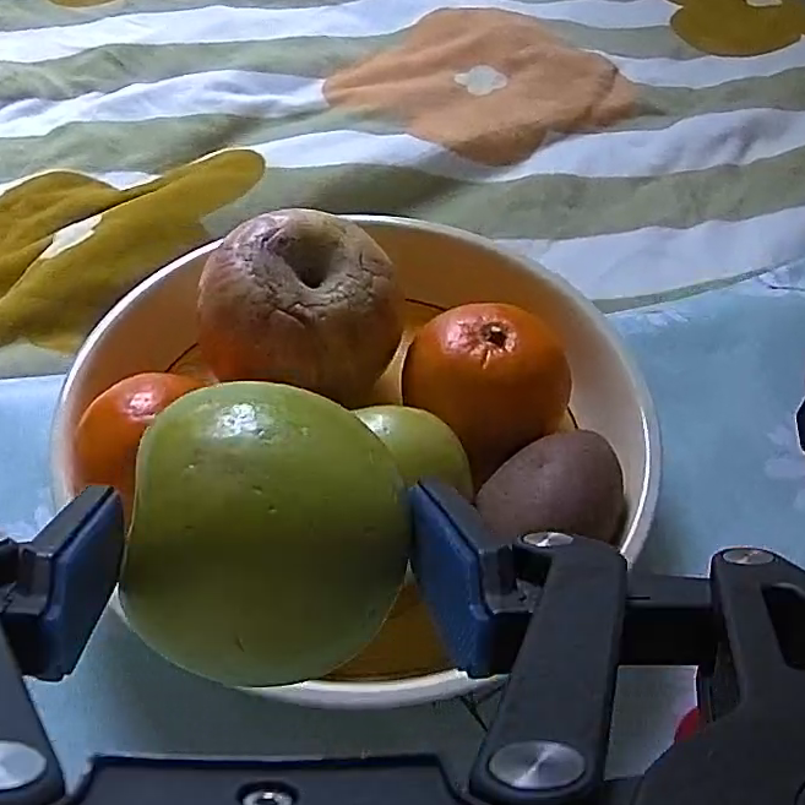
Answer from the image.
Operator: Which piece, right or left, would the large green apple at 271,527 land in if the picture were sliced top to bottom at a point between the large green apple at 271,527 and the round green apple at 420,439?
A: left
B: right
Robot: A: left
Operator: Shove the large green apple at 271,527 away from the round green apple at 420,439: does it go right or left in this picture?
A: left
B: right
Robot: A: left
Operator: Left or right: which direction should I push the daisy-print cloth at 727,373 to widen its gap from the photo's centre line?
A: left
B: right
Robot: B: right
